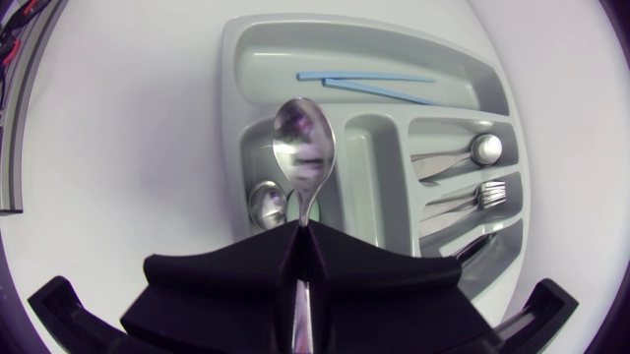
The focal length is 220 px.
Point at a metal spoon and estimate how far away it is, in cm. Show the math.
Position in the image: (302, 132)
Edges: (281, 168), (334, 149)
Apparent size = √((334 - 281)² + (168 - 149)²) = 56 px
Actual size ≈ 2.7 cm
Distance from the camera = focal length × actual size / apparent size = 220 × 2.7 / 56 = 10.6 cm
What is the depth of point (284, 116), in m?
0.105
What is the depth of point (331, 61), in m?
0.191
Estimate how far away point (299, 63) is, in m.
0.182
